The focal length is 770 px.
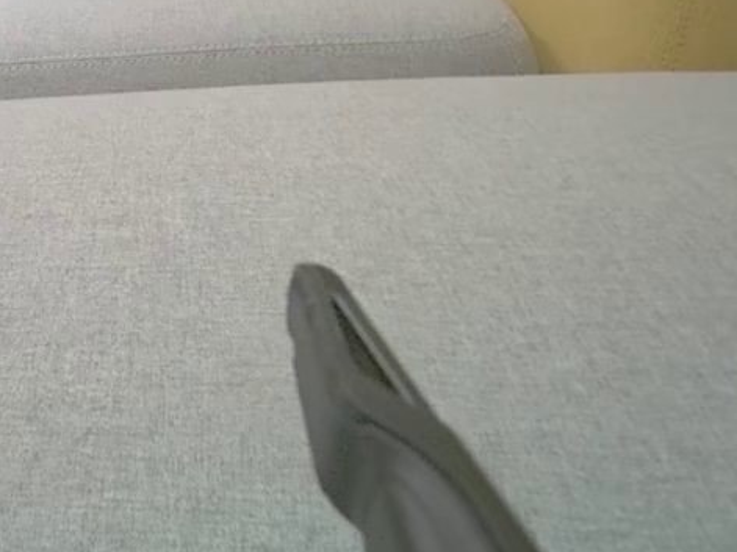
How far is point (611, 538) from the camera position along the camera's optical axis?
0.206 m

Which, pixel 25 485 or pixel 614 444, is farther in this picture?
pixel 614 444

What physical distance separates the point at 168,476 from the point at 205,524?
0.017 meters

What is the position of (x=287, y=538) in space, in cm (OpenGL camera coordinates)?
(-1.9, -6.3, -19.0)

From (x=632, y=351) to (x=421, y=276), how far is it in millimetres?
63

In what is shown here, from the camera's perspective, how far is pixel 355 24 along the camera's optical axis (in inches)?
24.96

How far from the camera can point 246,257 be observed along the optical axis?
0.273 m

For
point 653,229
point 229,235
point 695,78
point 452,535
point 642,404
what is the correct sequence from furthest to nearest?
point 695,78
point 653,229
point 229,235
point 642,404
point 452,535

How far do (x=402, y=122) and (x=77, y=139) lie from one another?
157 mm

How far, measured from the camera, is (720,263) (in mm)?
302

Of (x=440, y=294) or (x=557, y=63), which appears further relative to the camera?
(x=557, y=63)

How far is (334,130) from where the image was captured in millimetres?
371

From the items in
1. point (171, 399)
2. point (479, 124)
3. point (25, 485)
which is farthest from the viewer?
point (479, 124)

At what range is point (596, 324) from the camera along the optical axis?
26.6 cm

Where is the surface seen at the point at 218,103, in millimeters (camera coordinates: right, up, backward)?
(-78, 92, -408)

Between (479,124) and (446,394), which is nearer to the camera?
(446,394)

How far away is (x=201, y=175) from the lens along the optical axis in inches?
12.62

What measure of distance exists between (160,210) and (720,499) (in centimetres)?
19.3

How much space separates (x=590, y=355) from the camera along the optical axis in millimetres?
253

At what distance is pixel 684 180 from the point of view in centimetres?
35.1

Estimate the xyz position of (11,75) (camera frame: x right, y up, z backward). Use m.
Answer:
(-0.283, 0.164, -0.575)

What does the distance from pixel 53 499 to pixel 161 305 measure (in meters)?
0.078

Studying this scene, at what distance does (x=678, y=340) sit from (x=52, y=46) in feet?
1.678
